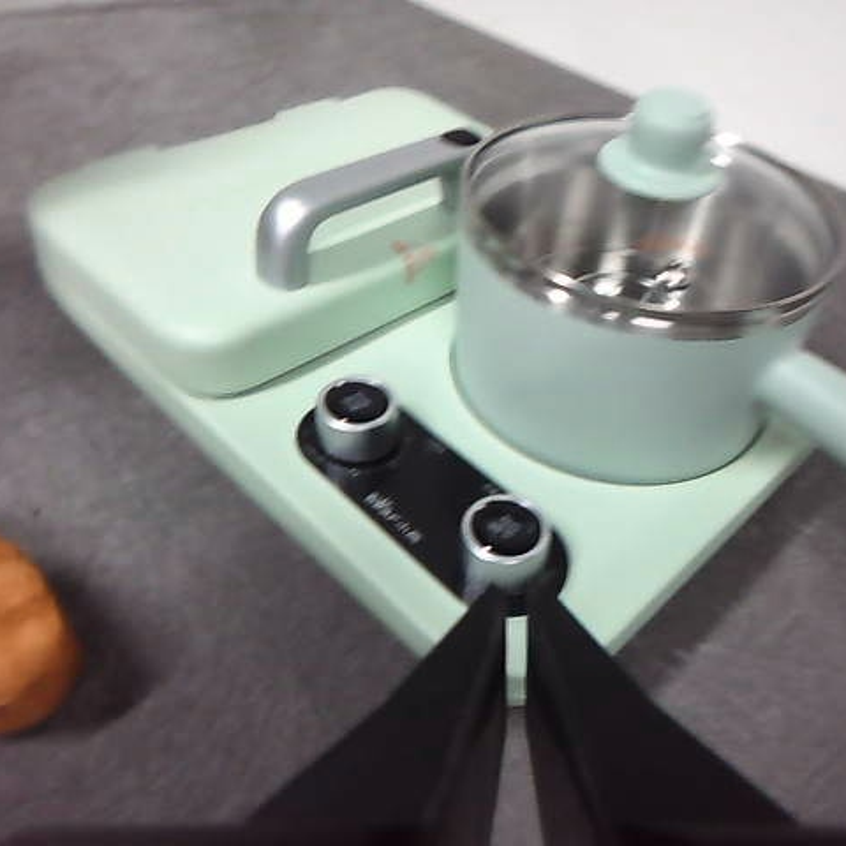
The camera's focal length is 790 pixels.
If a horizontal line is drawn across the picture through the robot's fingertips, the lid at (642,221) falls above it.
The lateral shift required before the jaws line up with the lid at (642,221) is 5.3 cm right.
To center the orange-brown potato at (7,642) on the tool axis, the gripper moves 17.2 cm left and 9.6 cm down.
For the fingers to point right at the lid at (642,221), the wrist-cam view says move up.
